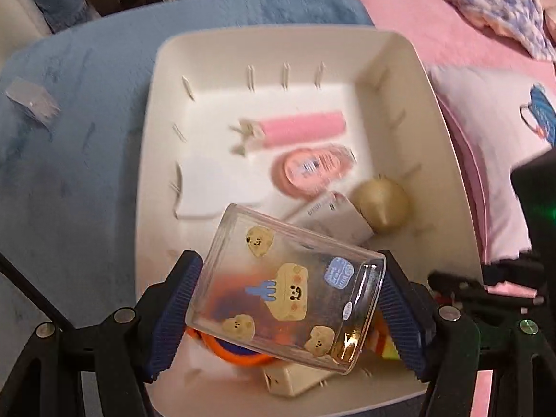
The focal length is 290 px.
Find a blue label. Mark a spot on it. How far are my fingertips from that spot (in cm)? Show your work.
Where the fingertips would meet: at (282, 255), depth ≈ 13.1 cm
Blue label: at (340, 270), depth ≈ 10.8 cm
Forward = object depth - fingertip depth = 10.8 - 13.1 = -2.3 cm
Right of the fingertips ≈ 2.2 cm
Down from the fingertips ≈ 0.0 cm
Straight-line distance = √(forward² + right² + down²) = √((-2.3)² + 2.2² + 0.0²) = 3.2 cm
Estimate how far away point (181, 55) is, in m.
0.256
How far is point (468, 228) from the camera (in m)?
0.191
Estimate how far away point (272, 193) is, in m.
0.280
